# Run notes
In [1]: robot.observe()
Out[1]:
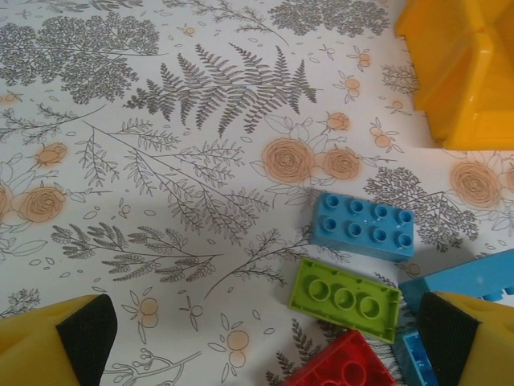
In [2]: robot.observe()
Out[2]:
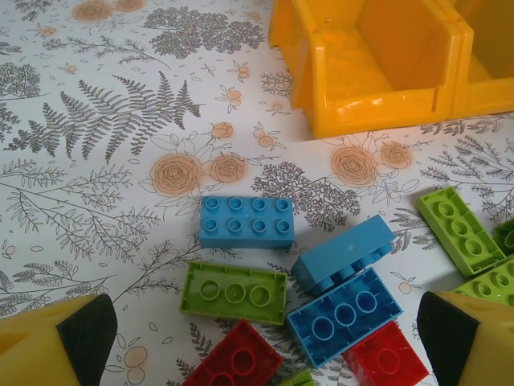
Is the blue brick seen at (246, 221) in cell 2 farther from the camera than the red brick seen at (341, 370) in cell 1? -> yes
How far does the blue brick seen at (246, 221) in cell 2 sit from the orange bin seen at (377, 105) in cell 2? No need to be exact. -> about 14 centimeters
